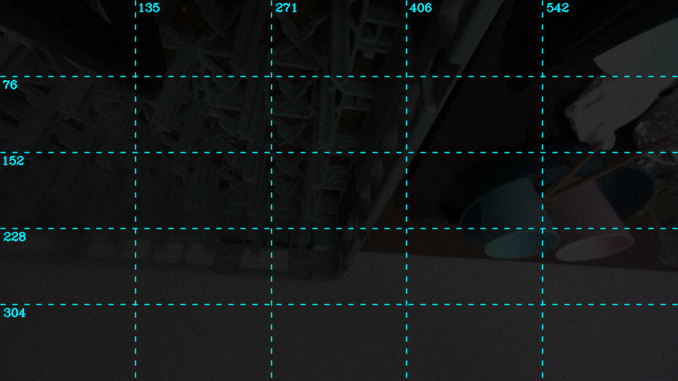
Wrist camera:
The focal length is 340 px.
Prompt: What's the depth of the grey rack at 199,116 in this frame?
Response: approximately 29.5 cm

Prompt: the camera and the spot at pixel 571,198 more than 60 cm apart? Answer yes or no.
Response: no

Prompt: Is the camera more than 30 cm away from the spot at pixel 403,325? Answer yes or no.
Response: yes

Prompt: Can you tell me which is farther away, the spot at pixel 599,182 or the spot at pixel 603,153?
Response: the spot at pixel 599,182

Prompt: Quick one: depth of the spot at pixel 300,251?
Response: approximately 46.2 cm

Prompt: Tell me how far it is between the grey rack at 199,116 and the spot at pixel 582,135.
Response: approximately 34.7 cm

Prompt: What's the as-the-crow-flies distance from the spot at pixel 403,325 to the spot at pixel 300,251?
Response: approximately 23.4 cm

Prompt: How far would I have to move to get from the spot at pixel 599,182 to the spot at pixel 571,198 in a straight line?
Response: approximately 5.1 cm

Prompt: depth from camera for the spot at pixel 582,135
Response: approximately 31.7 cm

